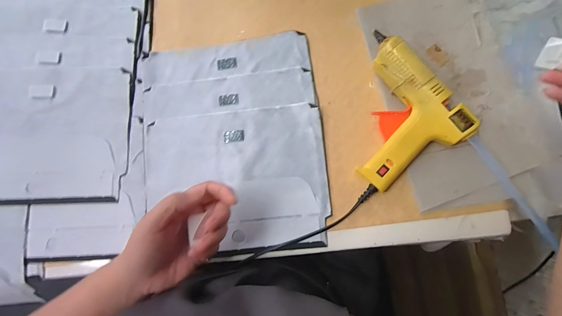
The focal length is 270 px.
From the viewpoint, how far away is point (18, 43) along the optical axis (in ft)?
1.401

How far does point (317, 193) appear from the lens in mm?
371

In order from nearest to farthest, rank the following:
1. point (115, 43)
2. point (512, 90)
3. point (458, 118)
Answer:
point (458, 118), point (512, 90), point (115, 43)

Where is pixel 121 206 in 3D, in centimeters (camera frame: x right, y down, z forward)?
(-22.3, 6.8, 39.4)

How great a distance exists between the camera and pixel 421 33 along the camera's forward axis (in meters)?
0.394

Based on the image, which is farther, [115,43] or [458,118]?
[115,43]

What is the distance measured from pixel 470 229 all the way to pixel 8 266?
2.023ft

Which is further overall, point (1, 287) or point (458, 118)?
point (1, 287)

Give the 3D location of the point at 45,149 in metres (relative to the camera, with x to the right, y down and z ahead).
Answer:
(-0.333, -0.012, 0.404)

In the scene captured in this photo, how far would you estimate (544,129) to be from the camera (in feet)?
1.180

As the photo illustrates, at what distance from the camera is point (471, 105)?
14.77 inches

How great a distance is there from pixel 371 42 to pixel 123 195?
0.420m

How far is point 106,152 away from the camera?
405 millimetres

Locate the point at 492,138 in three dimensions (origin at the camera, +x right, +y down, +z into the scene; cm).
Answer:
(29.4, -2.7, 36.8)

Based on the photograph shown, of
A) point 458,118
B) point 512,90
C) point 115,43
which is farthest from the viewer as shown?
point 115,43

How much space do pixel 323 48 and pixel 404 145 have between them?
0.188m

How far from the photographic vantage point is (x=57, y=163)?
0.404 meters

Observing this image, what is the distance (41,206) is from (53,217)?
2.5cm

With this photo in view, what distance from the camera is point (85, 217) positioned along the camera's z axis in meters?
0.390

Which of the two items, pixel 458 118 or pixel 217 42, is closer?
pixel 458 118

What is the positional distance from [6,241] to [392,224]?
1.701 ft

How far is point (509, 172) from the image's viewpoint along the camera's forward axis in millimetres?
357

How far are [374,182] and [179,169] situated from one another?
0.270 metres
